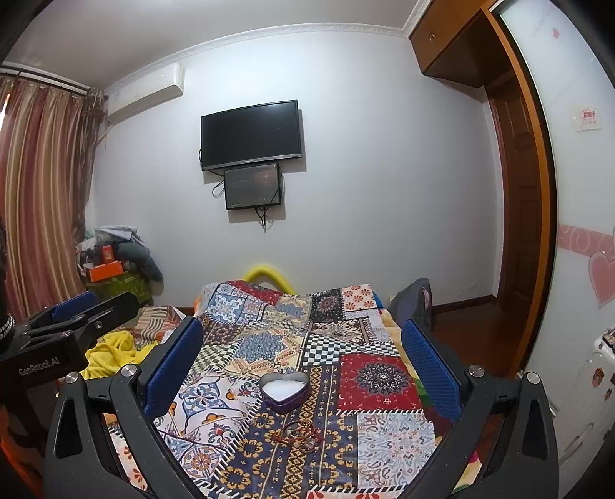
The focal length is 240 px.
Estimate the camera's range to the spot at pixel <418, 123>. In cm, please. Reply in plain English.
Around 145cm.

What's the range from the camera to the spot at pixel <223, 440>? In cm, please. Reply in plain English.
The camera is 26cm from the spot at pixel <223, 440>.

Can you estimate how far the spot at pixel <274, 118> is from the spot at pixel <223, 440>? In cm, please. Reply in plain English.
170cm or so.

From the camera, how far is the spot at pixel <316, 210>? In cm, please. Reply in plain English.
Depth: 163cm.

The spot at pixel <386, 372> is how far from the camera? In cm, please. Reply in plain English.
Around 44cm.

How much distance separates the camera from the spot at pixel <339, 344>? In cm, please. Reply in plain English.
58cm from the camera.

